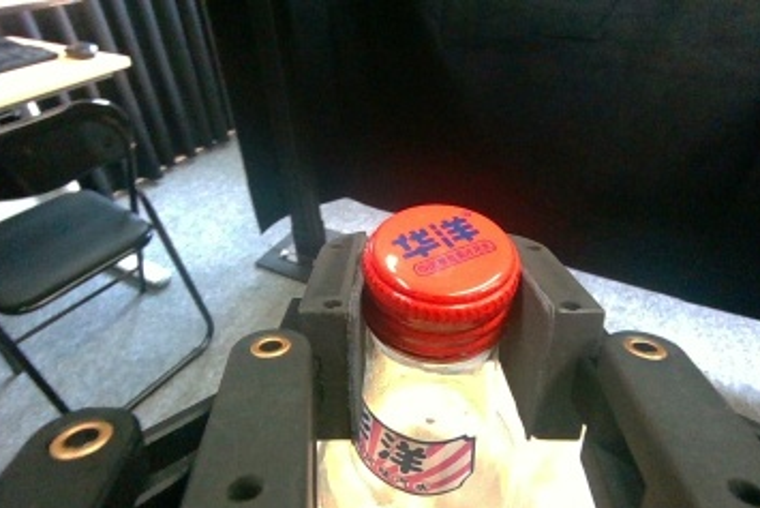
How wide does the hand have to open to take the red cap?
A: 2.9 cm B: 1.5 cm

A

